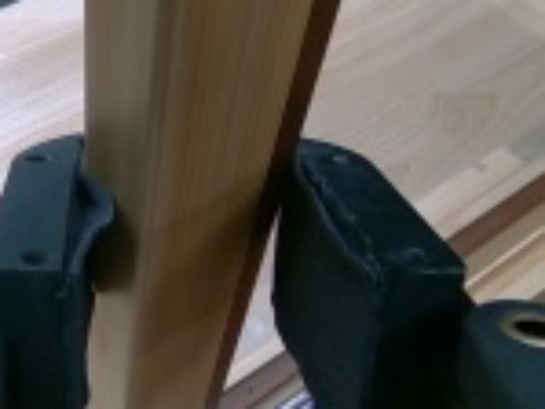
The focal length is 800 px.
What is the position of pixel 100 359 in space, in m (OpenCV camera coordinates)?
(-0.027, 0.024, 0.122)

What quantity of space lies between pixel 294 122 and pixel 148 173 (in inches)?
0.72

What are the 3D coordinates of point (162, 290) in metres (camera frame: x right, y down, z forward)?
(-0.014, 0.011, 0.099)

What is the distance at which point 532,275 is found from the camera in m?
0.234

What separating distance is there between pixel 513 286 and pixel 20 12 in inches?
10.71

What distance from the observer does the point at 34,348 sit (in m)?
0.074

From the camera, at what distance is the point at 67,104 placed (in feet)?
1.143

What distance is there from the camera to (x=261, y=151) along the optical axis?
9.2 cm

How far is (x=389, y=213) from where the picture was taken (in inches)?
3.48

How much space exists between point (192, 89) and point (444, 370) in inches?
1.42

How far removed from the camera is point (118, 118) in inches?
3.30

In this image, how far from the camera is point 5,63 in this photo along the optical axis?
35.8 centimetres

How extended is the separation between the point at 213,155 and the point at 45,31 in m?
0.319

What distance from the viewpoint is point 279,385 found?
0.200m

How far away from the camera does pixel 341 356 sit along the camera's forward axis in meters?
0.084

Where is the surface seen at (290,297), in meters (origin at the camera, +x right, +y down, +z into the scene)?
(0.002, 0.011, 0.093)
